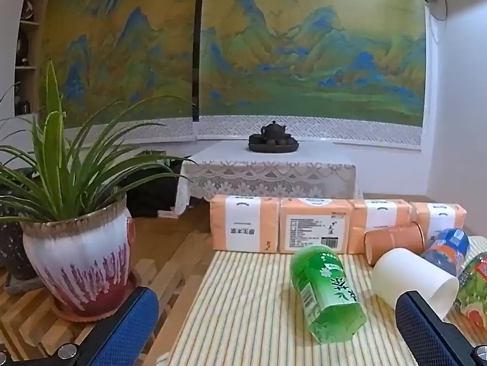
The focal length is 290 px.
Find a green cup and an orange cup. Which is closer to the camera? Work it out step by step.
Green cup: pixel (327, 292), depth ≈ 28.4 cm
Orange cup: pixel (395, 240), depth ≈ 41.5 cm
Compare the depths: 28.4 < 41.5
Answer: green cup
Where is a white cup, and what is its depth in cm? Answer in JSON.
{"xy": [414, 283], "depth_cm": 28.9}
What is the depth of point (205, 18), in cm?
153.9
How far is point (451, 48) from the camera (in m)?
1.368
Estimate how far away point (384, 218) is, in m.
0.460
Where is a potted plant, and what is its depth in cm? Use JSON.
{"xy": [79, 254], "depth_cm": 26.1}
